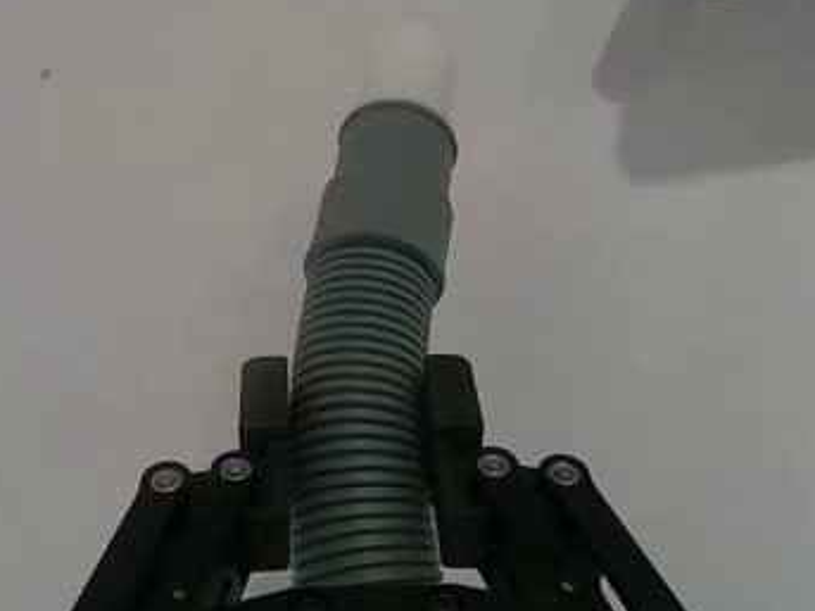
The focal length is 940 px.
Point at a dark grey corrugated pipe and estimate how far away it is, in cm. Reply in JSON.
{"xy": [362, 424], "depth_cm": 15.0}
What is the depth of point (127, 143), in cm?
33.6
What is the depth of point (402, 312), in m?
0.160
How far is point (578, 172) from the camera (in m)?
0.250
